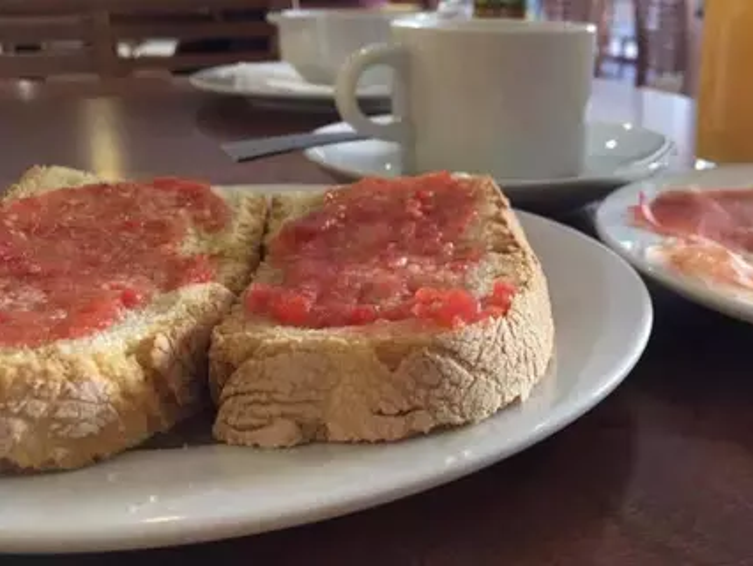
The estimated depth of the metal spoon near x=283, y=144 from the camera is 25 inches.
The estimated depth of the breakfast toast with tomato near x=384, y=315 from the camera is 16 inches.
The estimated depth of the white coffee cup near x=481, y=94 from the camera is 23 inches.
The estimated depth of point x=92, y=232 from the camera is 18 inches.
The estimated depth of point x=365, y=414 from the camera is 15 inches.
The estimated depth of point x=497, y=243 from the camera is 18 inches.
